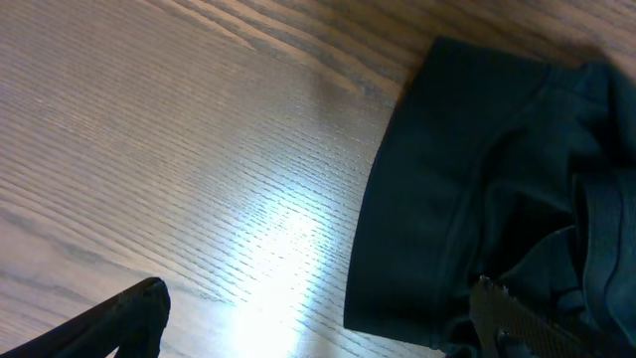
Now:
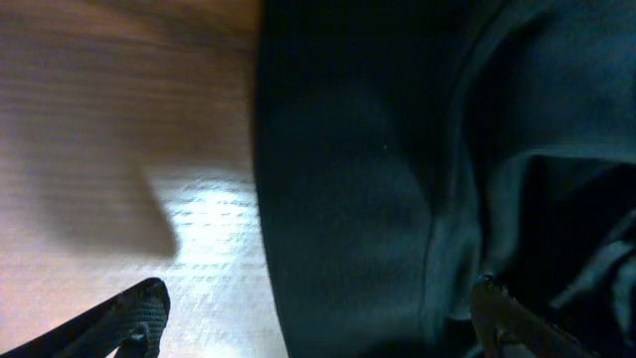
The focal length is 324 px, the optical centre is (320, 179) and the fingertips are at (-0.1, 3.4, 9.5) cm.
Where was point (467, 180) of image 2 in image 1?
[477, 196]
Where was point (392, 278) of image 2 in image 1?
[423, 248]
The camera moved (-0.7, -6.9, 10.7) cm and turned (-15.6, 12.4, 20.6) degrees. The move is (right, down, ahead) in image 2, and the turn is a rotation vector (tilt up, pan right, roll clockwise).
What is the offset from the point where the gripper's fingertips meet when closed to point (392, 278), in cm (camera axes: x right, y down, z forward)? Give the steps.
In image 1: (423, 248)
Lens distortion: small
Without the rotation = (423, 248) rotated by (15.6, -12.4, -20.6) degrees = (351, 133)
Disparity in y = 133 - 278 = -145 px
Pixels from centre = 133 - 179 = -46 px
Depth = (focal length * move down - pixels from centre * move ahead) / disparity = (324 * (-6.9) - (-46) * 10.7) / (-145) = (-2235.6 - (-492.2)) / (-145) = -1743.4 / (-145) = 12.0 cm
Right of the camera = (x - centre x) * depth / focal length = (392 - 320) * 12.0 / 324 = 2.7 cm
Down from the camera = (y - centre y) * depth / focal length = (278 - 179) * 12.0 / 324 = 3.7 cm
From the fingertips = (right, down, depth) - fingertips = (2.7, 3.7, 12.0) - (-0.1, 3.4, 9.5) = (2.8, 0.3, 2.5) cm
Is that point where the fingertips would close? no
